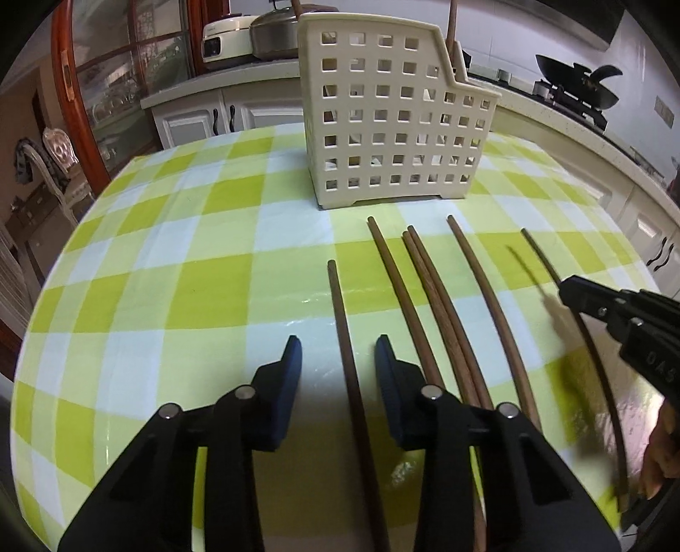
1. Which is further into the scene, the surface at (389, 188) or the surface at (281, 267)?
The surface at (389, 188) is more distant.
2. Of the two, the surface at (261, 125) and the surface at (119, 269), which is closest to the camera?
The surface at (119, 269), I think.
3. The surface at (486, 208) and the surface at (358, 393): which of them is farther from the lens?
The surface at (486, 208).
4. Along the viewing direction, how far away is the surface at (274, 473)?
It's 0.09 meters away.
